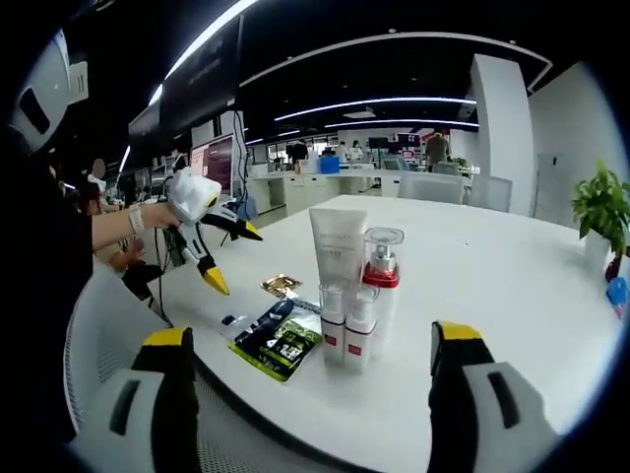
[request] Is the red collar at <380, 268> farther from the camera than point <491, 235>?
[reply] no
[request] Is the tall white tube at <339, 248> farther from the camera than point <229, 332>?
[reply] no
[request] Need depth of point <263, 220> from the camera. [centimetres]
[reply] Somewhere near 355.1 centimetres.
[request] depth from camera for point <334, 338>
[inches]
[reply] About 8.1 inches.
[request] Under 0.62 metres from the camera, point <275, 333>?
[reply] yes
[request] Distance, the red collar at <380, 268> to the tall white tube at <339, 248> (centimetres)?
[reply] 4.6 centimetres
